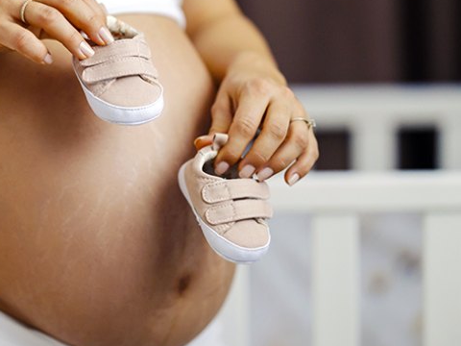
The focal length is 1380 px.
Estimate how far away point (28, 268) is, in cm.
115.3
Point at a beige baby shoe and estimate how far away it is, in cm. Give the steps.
Location: (227, 206)
Edge pixels: (196, 154), (257, 259)
Size in the image = √((257 − 196)² + (259 − 154)²) = 121 px
Real size ≈ 9.6 cm
Depth = focal length × real size ÷ size in the image = 1380 × 9.6 ÷ 121 = 109.5 cm
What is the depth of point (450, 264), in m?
1.551
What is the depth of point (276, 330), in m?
2.058
